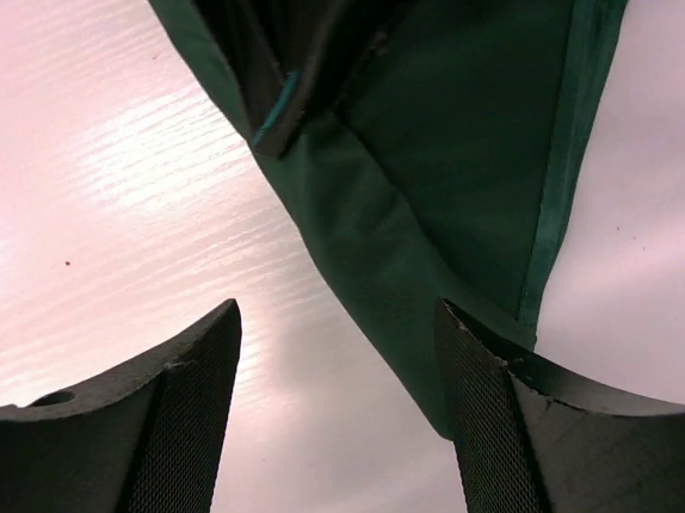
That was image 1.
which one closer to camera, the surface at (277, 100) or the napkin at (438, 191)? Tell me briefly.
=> Looks like the surface at (277, 100).
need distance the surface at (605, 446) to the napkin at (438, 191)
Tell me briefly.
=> Looks like 0.150 m.
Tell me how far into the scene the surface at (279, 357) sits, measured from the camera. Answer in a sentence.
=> It's roughly 0.200 m from the lens.
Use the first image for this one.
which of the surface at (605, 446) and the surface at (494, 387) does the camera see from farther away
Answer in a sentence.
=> The surface at (494, 387) is deeper.
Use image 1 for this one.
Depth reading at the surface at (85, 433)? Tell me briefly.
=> About 0.061 m.
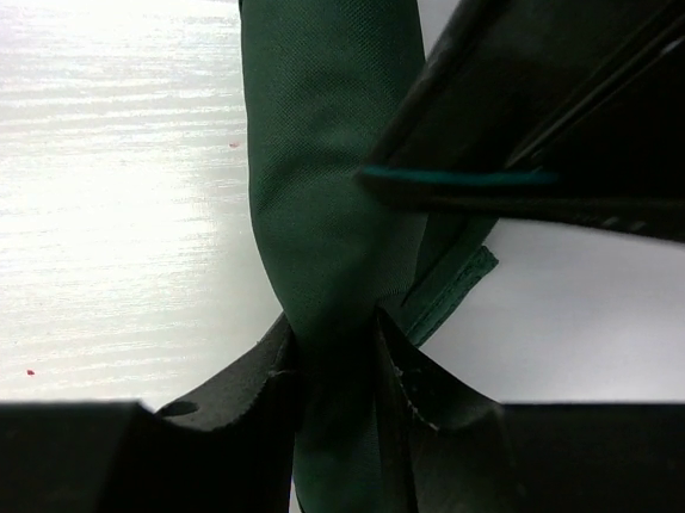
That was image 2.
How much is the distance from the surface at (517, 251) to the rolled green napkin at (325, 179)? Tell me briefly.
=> Estimated: 0.079 m.
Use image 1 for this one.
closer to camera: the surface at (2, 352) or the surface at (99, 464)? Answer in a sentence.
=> The nearer one is the surface at (99, 464).
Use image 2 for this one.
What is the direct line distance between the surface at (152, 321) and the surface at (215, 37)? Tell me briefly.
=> 0.087 m or so.
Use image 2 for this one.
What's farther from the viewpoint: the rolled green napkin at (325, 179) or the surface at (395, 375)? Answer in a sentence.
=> It would be the rolled green napkin at (325, 179).
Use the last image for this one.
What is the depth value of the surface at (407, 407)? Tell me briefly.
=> Roughly 0.075 m from the viewpoint.
